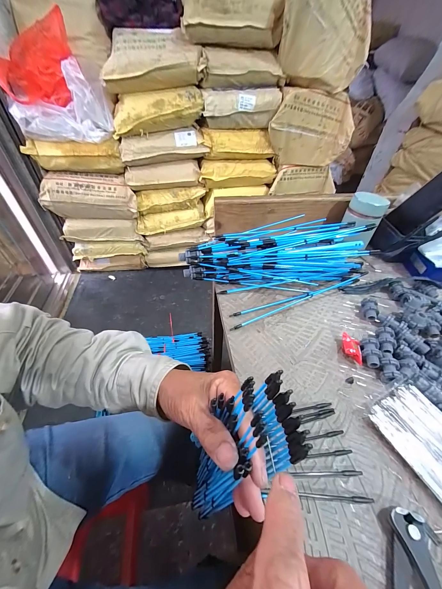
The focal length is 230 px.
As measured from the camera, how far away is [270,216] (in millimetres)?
478

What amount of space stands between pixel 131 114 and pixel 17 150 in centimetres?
53.5

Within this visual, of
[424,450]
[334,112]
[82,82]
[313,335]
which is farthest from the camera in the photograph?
[334,112]

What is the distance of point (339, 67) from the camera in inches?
39.84

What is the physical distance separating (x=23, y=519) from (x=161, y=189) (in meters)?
1.323

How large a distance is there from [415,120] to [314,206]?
1830 millimetres

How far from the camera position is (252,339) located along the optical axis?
13.43 inches

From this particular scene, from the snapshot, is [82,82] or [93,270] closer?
[82,82]

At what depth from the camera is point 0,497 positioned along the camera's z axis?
21.1 cm

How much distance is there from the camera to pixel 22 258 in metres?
1.250

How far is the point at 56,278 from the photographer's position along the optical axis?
1.441m

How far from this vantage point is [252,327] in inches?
14.05

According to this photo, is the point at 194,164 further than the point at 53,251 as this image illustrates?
No

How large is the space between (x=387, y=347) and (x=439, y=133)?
6.234 feet

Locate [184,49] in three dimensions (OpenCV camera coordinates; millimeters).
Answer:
(-148, -995, 946)

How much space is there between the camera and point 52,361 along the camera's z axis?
0.261 meters

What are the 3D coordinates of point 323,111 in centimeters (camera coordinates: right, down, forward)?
(49.6, -88.1, 112.4)

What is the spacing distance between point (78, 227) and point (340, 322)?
1.421 metres

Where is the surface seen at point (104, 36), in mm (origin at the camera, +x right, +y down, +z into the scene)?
(-521, -1151, 1040)

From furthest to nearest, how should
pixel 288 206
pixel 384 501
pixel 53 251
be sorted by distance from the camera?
pixel 53 251 → pixel 288 206 → pixel 384 501

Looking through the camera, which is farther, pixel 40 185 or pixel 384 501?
pixel 40 185

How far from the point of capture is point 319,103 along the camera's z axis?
109.3 cm

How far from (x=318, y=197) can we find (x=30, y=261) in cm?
150.7
